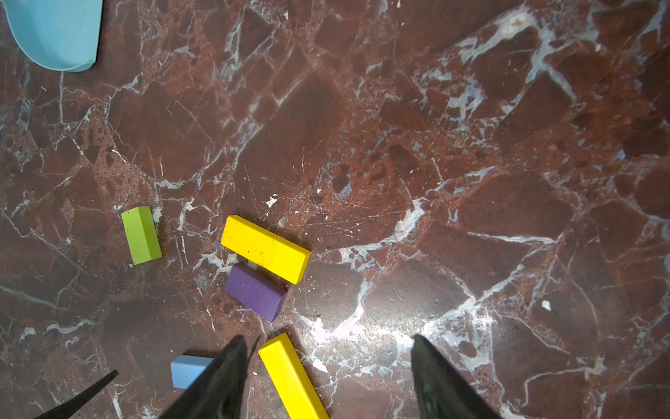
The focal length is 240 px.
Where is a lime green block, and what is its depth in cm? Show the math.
Pixel: (138, 220)
Opposite edges: (126, 238), (155, 231)
Size in pixels = √((155 - 126)² + (238 - 231)²) = 30 px
True size ≈ 3.4 cm
Distance = focal length · true size / size in pixels = 240 · 3.4 / 30 = 27.2 cm
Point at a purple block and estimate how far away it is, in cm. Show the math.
Pixel: (250, 287)
Opposite edges: (229, 274), (280, 307)
Size in pixels = √((280 - 229)² + (307 - 274)²) = 61 px
True size ≈ 6.3 cm
Distance = focal length · true size / size in pixels = 240 · 6.3 / 61 = 24.8 cm
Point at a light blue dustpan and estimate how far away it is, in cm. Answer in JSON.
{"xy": [54, 28], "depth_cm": 31.1}
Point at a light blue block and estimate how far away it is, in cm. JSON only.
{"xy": [187, 367], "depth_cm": 26.7}
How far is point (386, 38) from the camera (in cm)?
20.0
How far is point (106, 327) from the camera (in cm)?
32.5
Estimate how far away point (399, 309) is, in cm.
21.1
